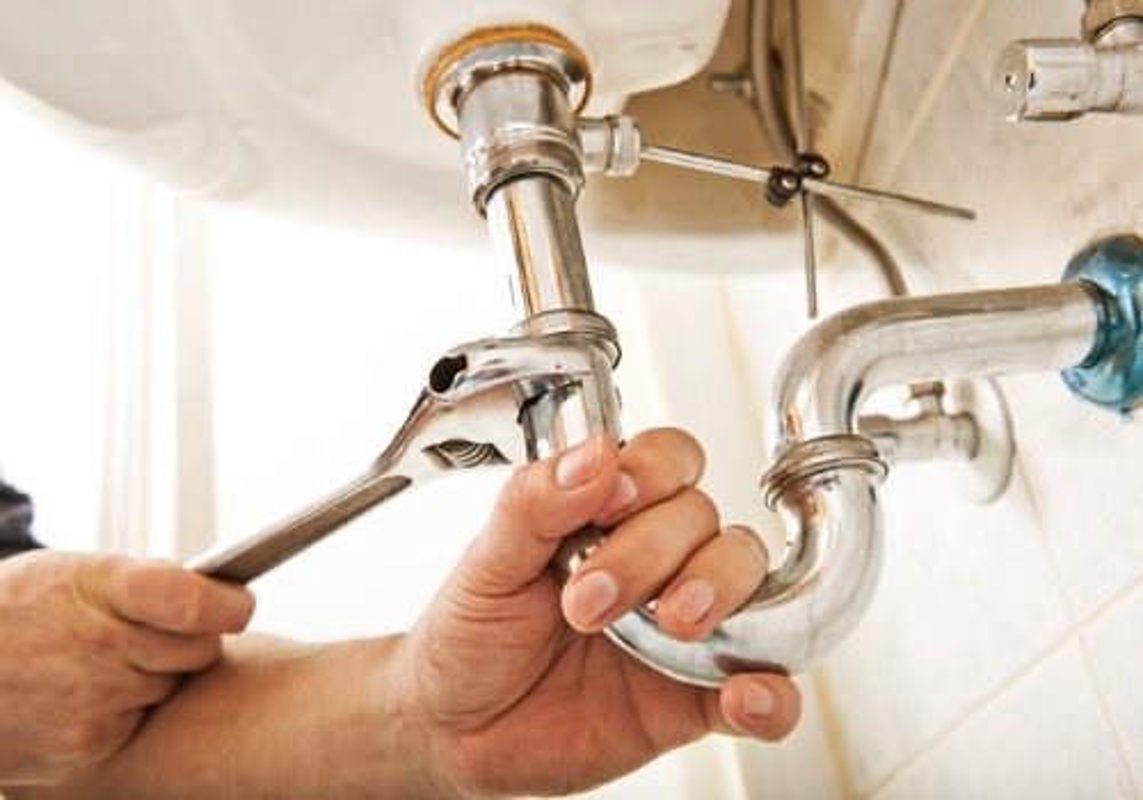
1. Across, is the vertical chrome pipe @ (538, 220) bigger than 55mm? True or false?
False
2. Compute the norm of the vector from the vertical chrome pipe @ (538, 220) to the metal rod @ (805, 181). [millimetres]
153mm
